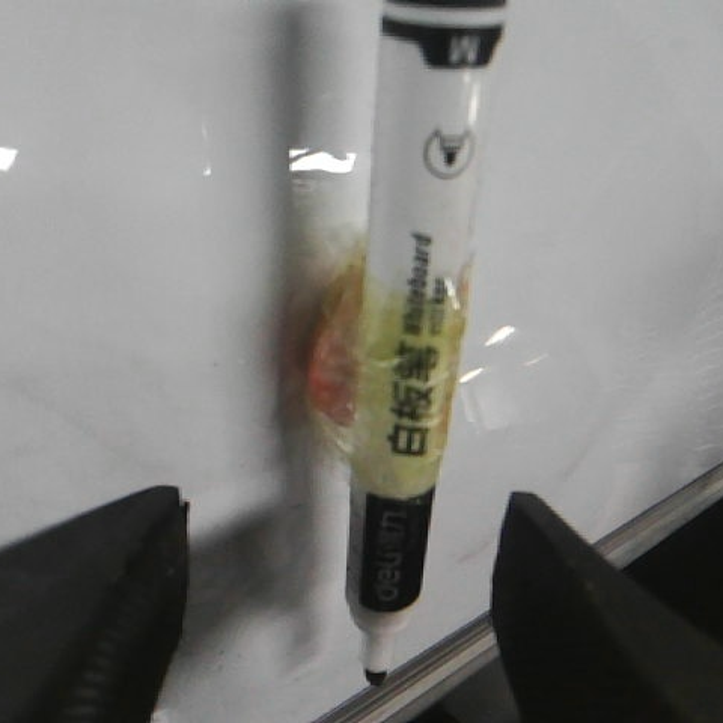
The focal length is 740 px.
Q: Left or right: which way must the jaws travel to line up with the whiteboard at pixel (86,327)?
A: Left
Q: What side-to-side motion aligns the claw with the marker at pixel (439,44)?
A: Right 1.0 centimetres
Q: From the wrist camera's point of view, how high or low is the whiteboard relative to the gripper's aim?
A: Up 3.7 centimetres
